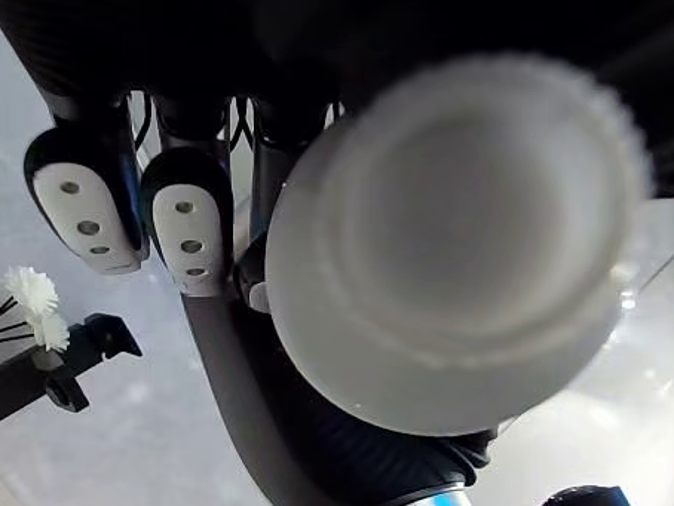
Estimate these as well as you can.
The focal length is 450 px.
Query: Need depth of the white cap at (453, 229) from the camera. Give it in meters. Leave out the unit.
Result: 0.079
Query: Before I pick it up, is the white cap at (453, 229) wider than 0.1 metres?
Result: No
